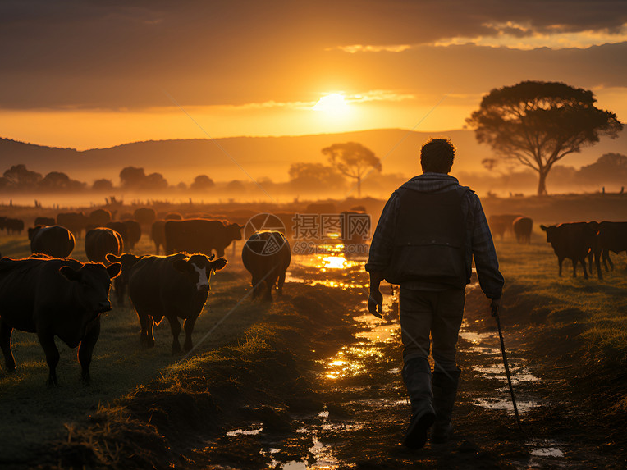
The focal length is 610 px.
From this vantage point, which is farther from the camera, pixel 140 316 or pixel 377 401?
pixel 140 316

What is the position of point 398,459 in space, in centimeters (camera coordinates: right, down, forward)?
(82, 218, 592)

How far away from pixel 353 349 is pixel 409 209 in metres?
6.17

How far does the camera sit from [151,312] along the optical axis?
11238 mm

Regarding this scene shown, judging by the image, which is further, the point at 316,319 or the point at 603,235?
the point at 603,235

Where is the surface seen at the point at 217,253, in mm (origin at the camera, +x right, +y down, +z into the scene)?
(-4750, 932, 30066)

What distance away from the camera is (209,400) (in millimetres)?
7714

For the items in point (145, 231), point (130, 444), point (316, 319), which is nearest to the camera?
point (130, 444)

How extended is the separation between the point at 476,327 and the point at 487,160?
6888 centimetres

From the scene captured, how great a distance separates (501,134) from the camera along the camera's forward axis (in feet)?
212

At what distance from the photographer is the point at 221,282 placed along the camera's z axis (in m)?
20.8

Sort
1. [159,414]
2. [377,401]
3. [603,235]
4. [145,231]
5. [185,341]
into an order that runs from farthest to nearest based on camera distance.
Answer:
[145,231]
[603,235]
[185,341]
[377,401]
[159,414]

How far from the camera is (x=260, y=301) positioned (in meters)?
16.8

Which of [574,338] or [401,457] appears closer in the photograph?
[401,457]

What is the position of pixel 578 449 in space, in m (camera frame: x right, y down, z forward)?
(2.70, 2.18, 6.26)

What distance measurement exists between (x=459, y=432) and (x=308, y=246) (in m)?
30.2

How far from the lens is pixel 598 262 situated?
802 inches

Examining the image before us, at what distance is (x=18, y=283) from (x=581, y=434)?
293 inches

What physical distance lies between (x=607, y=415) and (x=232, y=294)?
12.2 metres

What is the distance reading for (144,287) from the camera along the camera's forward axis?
36.7ft

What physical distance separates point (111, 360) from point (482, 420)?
19.7 ft

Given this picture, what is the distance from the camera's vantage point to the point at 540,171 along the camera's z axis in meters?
63.3

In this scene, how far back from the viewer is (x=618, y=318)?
1230cm
